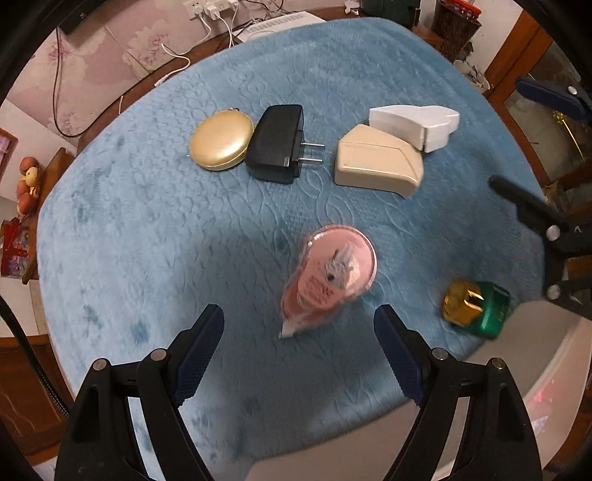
(1) Straight-line distance, point x=177, y=171 to point x=312, y=400? Answer in millimetres. No need to be exact.
Solution: Approx. 207 millimeters.
(2) Distance of point x=360, y=196 relative to point x=394, y=392? Answer in millimetres. No need to be exact.
Solution: Approx. 147 millimeters.
(3) Is the gap between the camera and point x=345, y=409 smaller than 200 millimeters? Answer yes or no.
Solution: Yes.
